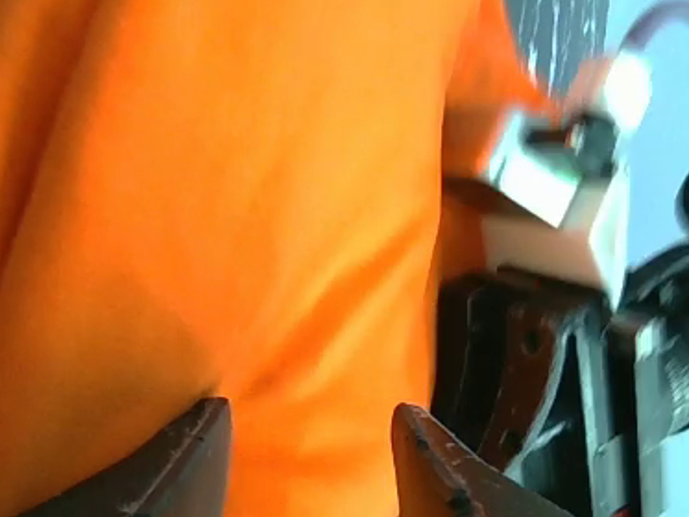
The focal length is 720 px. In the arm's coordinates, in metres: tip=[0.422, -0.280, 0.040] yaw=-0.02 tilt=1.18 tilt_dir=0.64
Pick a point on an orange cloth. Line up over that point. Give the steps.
Orange cloth: at (141, 187)
Going straight down, the gripper lands at: (236, 410)
Offset right in the picture ≈ -0.032 m
Offset up in the picture ≈ 0.049 m
Picture right, in the arm's axes = (cos(yaw), sin(yaw)) = (cos(-0.02), sin(-0.02)) = (1.000, -0.020)
Picture up, in the arm's axes = (-sin(yaw), cos(yaw)) = (0.020, 1.000)
Move = offset right × picture right + offset up × picture up = -0.032 × (1.000, -0.020) + 0.049 × (0.020, 1.000) = (-0.031, 0.050) m
Target = tip + move = (0.422, -0.280) + (-0.031, 0.050) = (0.391, -0.230) m
Distance to move = √((-0.031)² + 0.050²) = 0.059 m
Lined up already (within 0.02 m)? 0.059 ≥ 0.02, so no
